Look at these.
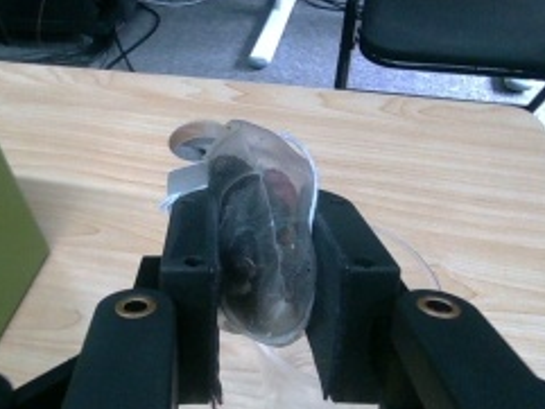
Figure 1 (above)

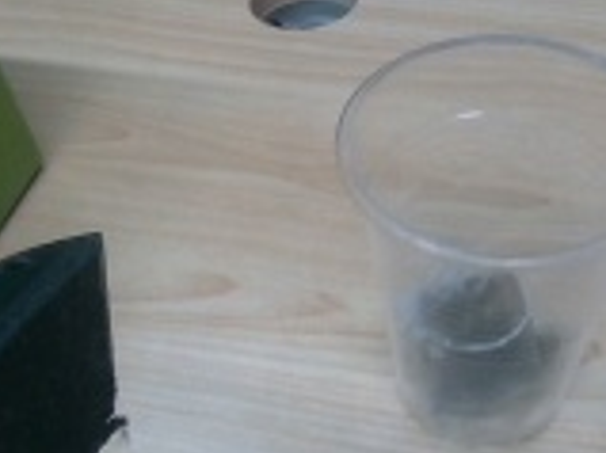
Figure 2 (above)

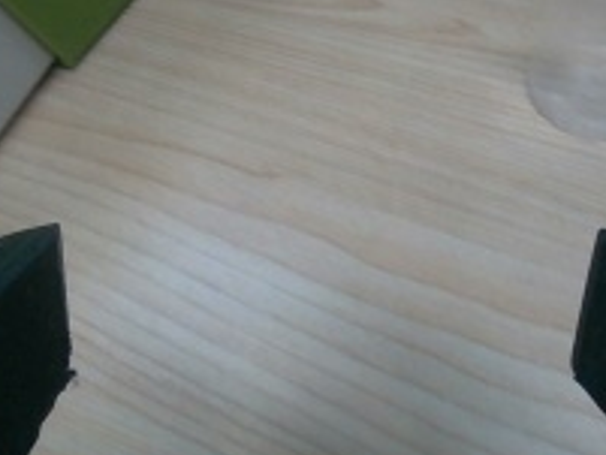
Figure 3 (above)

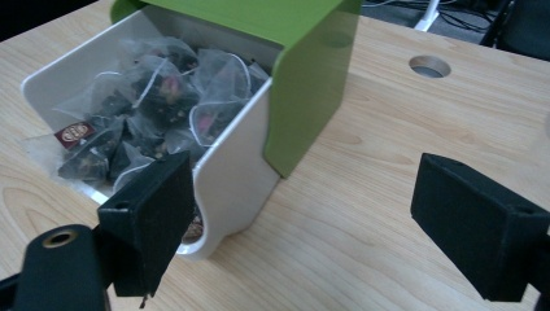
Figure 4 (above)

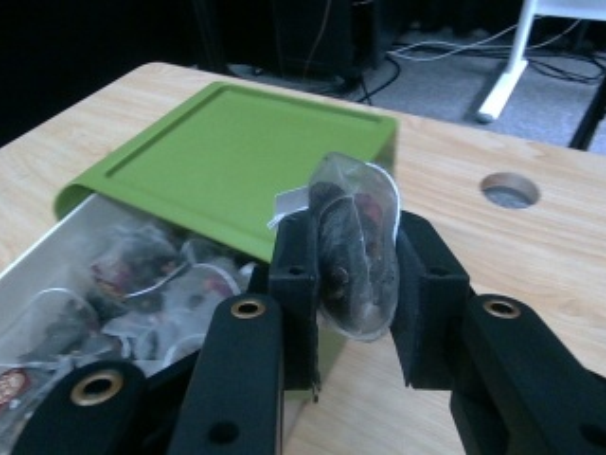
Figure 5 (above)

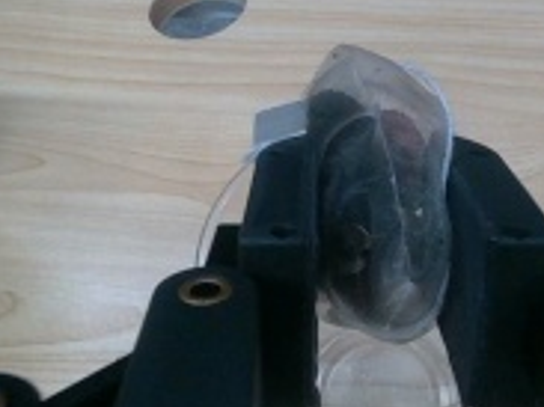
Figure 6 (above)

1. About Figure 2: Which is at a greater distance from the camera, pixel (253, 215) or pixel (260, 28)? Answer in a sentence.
In terms of distance to the camera, between pixel (253, 215) and pixel (260, 28) the larger belongs to pixel (260, 28).
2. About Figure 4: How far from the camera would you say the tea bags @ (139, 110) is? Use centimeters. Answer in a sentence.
Seen from the camera, the tea bags @ (139, 110) lies at a depth of 16.7 cm.
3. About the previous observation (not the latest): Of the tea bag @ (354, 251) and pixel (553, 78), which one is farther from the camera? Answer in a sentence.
Between the tea bag @ (354, 251) and pixel (553, 78), the one that lies farther from the camera is pixel (553, 78).
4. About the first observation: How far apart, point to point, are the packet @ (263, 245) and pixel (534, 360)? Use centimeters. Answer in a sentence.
The Euclidean distance from the packet @ (263, 245) to pixel (534, 360) measures 22.6 cm.
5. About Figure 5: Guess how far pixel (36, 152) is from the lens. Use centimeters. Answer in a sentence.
From the lens, pixel (36, 152) is about 49.0 cm away.
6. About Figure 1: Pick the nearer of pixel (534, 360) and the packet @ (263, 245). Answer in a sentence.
Of pixel (534, 360) and the packet @ (263, 245), the camera is closer to the packet @ (263, 245).
